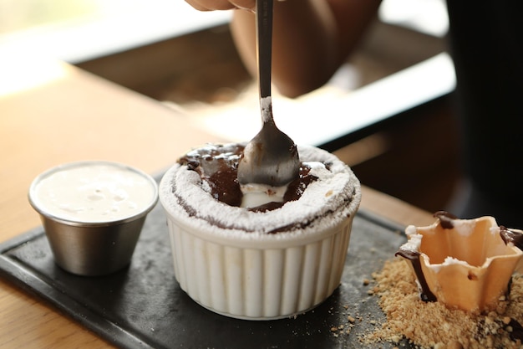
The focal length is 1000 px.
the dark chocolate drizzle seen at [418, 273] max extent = 3 cm.
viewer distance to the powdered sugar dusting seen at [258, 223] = 44 cm.
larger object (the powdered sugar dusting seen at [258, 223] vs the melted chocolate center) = The powdered sugar dusting.
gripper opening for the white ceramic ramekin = 8 cm.
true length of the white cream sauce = 6 cm.
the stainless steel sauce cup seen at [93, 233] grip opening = 6 cm.
